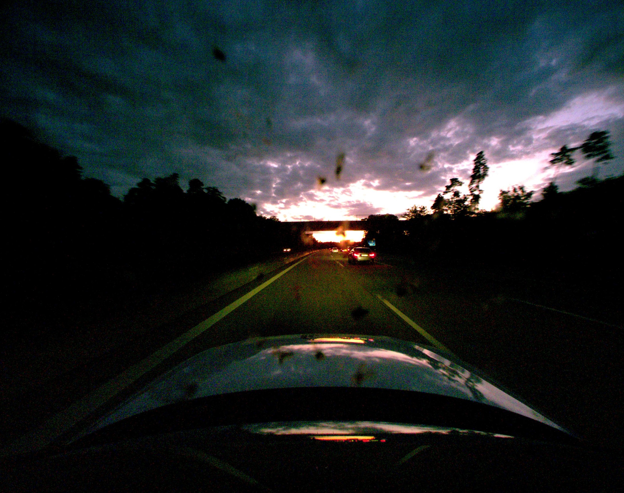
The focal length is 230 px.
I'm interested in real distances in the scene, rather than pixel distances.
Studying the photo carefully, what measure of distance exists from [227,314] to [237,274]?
4.34 metres

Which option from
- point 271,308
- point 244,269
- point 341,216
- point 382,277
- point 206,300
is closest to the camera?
point 271,308

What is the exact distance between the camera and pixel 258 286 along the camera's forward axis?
8972mm

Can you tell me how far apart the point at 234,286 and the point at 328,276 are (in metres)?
4.79

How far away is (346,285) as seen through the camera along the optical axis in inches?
355

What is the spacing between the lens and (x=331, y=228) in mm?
45430

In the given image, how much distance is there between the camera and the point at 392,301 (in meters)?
6.29

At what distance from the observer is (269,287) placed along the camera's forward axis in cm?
852

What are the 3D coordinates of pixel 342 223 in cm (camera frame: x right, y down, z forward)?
(498, -407, 4478)

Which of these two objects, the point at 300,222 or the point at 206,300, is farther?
the point at 300,222

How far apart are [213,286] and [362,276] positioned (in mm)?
6993

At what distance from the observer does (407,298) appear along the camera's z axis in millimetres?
6610

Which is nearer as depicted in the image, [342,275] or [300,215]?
[342,275]

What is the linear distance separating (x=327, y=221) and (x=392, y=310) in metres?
38.9

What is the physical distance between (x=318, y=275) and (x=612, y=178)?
56.5 metres

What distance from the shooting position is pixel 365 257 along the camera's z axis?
18.3m

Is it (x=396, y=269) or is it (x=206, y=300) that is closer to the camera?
(x=206, y=300)

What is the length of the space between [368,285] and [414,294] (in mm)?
2125

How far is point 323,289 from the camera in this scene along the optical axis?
8.15 meters

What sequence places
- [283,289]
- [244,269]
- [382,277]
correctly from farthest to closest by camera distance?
1. [382,277]
2. [244,269]
3. [283,289]

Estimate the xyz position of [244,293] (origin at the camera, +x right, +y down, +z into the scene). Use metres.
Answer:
(-2.33, 1.54, 7.58)

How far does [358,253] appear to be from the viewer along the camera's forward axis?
60.1ft

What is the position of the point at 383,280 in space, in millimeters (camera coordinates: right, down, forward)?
(2875, 1510, 10047)
